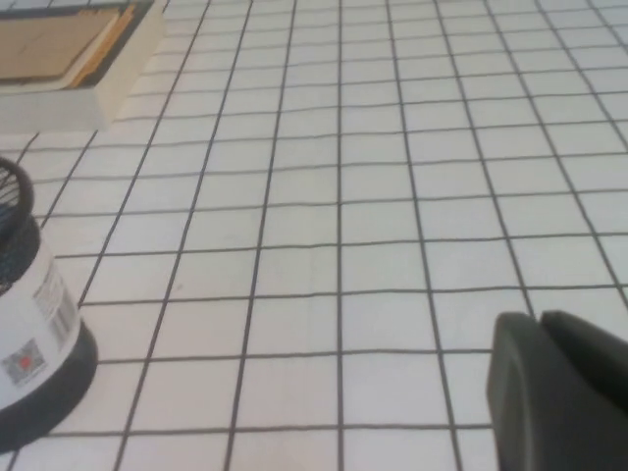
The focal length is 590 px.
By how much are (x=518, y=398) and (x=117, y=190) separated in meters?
0.357

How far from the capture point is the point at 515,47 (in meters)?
0.513

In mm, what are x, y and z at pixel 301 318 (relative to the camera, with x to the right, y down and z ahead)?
(-2, 39, 305)

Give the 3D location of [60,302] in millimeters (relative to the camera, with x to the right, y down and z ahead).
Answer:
(-106, 26, 257)

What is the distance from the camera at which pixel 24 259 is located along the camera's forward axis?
0.758ft

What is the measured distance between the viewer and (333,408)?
0.264 meters

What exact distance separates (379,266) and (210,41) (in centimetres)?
34.9

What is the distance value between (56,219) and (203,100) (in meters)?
0.164

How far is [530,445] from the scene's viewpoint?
0.077 meters

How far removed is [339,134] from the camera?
43.3 centimetres

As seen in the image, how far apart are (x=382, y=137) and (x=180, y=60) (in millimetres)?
231

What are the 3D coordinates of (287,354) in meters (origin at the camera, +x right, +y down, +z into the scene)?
(-0.009, 0.055, 0.288)

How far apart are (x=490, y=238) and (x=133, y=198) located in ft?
0.752

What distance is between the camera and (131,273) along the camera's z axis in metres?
0.343

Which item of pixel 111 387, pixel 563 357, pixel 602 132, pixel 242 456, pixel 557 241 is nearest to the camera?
pixel 563 357

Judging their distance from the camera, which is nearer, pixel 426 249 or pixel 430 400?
pixel 430 400

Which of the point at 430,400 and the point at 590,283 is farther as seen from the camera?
the point at 590,283

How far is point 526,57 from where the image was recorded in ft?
1.631

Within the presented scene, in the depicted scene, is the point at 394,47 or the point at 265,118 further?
the point at 394,47

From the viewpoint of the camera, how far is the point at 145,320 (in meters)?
0.315

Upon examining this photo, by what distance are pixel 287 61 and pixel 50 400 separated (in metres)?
0.368

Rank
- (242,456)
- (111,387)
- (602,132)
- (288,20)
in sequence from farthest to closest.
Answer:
(288,20), (602,132), (111,387), (242,456)

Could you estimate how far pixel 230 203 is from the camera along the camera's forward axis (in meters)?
0.384
